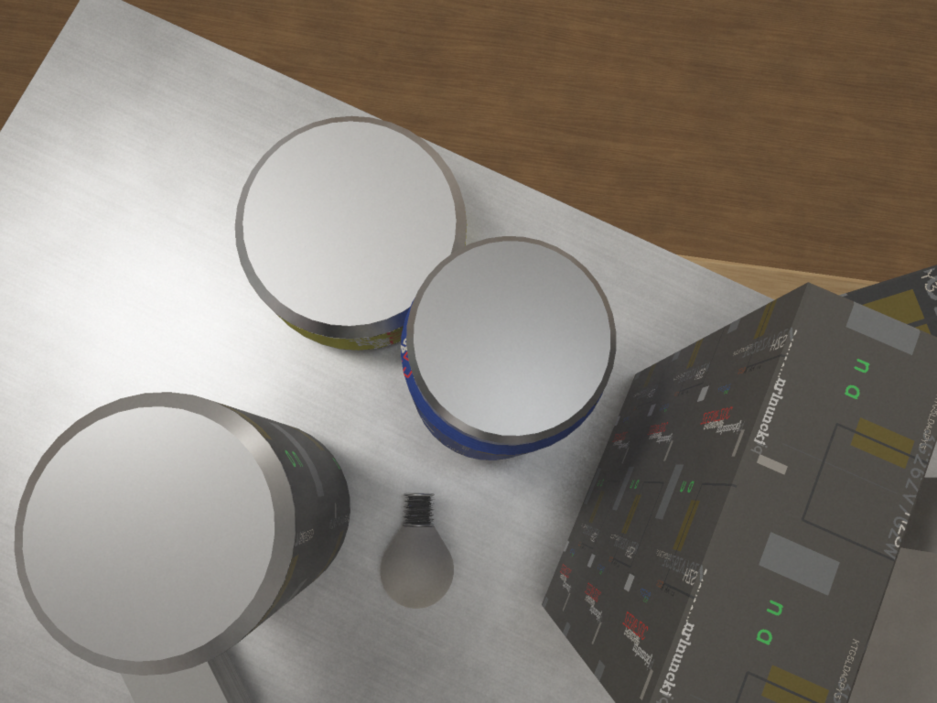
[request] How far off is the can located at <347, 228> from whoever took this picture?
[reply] 28.7 cm
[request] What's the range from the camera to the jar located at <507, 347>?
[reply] 20.8 cm
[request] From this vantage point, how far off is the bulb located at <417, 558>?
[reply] 27.9 cm
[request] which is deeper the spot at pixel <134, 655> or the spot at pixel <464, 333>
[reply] the spot at pixel <464, 333>
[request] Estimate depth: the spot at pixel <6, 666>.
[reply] 29.4 cm
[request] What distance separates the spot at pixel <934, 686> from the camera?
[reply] 28.5 cm
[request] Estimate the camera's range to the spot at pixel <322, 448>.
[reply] 28.9 cm
